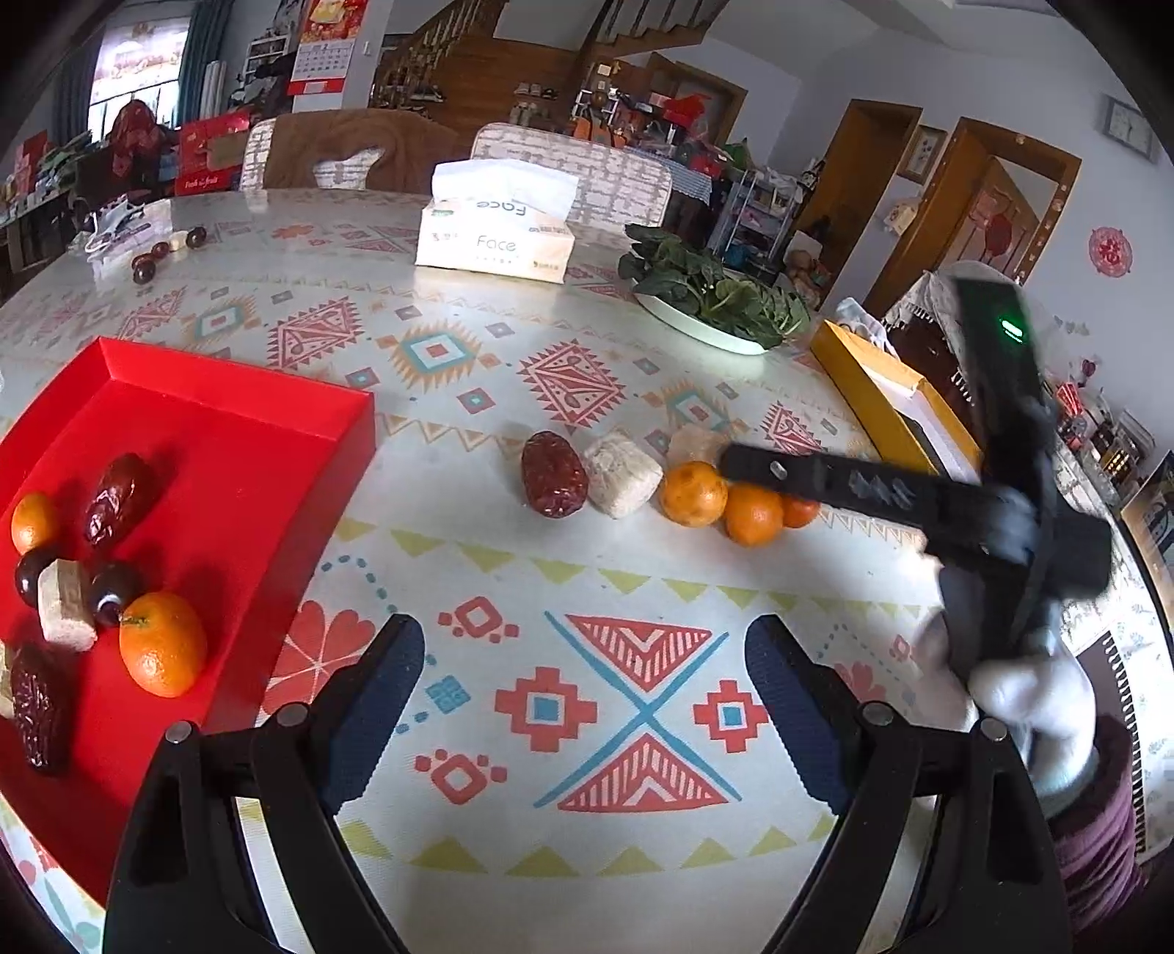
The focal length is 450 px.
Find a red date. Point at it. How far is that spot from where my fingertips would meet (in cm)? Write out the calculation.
Where the fingertips would meet: at (584, 612), depth ≈ 13.1 cm
Red date: at (555, 473), depth ≈ 19.6 cm
Forward = object depth − fingertip depth = 19.6 − 13.1 = 6.5 cm
Right of the fingertips ≈ -1.3 cm
Down from the fingertips ≈ -4.4 cm
Distance = √(forward² + right² + down²) = √(6.5² + (-1.3)² + (-4.4)²) = 8.0 cm
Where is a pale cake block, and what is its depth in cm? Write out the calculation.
Pixel: (622, 473)
Edge pixels: (585, 448), (646, 501)
Apparent size = √((646 − 585)² + (501 − 448)²) = 81 px
Physical size ≈ 3.8 cm
Depth = focal length × physical size ÷ apparent size = 450 × 3.8 ÷ 81 = 21.1 cm
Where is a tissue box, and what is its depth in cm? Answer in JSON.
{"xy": [499, 223], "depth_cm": 33.4}
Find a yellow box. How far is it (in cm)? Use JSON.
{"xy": [881, 401], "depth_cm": 37.4}
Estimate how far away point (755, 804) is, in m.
0.141
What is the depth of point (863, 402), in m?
0.404
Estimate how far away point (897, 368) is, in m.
0.527
